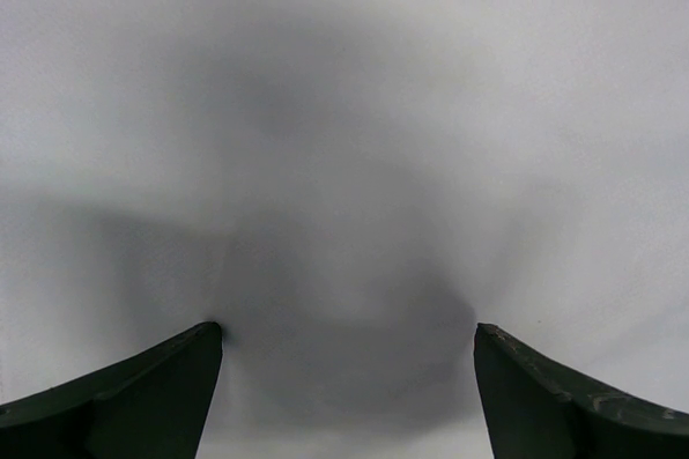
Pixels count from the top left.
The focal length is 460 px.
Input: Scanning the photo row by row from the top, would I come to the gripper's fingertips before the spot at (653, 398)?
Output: yes
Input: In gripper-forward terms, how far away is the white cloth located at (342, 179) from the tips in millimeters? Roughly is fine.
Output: 21 millimetres
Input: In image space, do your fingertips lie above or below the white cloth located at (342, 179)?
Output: below
